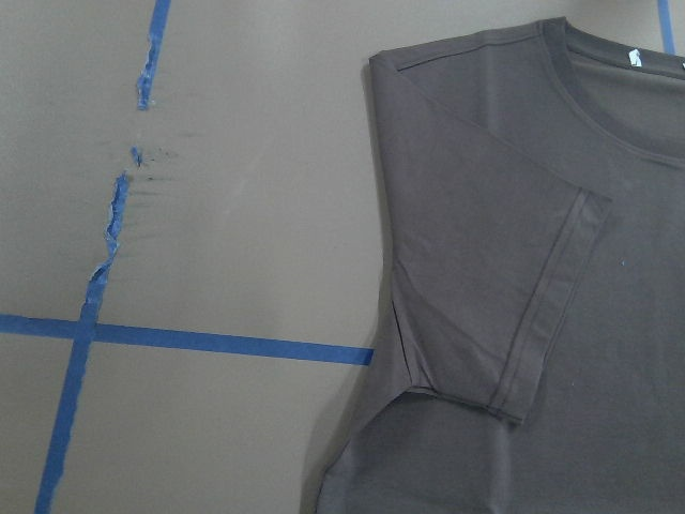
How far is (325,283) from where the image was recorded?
30.8 cm

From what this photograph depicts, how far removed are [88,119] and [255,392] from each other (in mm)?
203

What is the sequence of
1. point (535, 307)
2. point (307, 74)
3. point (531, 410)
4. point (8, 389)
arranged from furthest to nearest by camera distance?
point (307, 74), point (535, 307), point (531, 410), point (8, 389)

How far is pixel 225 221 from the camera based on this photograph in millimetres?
311

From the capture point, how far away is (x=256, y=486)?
0.269m

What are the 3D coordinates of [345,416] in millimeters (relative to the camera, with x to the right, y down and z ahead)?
(1, 90, 286)

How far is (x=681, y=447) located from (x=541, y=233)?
15.7 cm

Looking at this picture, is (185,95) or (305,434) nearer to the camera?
(305,434)

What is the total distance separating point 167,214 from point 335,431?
164 mm

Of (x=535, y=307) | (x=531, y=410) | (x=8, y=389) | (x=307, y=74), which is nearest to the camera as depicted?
(x=8, y=389)

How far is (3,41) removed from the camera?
0.325m

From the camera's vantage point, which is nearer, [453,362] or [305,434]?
[305,434]

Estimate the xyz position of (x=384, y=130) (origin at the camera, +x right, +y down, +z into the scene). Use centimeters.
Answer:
(2.9, -9.0, 34.7)

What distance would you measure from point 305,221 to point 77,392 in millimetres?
162

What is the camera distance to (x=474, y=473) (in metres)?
0.286

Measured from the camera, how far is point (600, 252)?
34.1 centimetres

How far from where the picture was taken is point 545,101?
0.374 m

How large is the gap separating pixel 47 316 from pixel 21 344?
0.019 meters

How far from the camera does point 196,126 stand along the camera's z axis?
327 mm

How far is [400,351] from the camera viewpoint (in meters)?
0.301

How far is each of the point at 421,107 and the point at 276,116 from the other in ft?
0.339

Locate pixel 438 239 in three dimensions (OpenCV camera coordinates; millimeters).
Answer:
(63, -14, 328)

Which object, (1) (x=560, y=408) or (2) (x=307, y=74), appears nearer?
(1) (x=560, y=408)
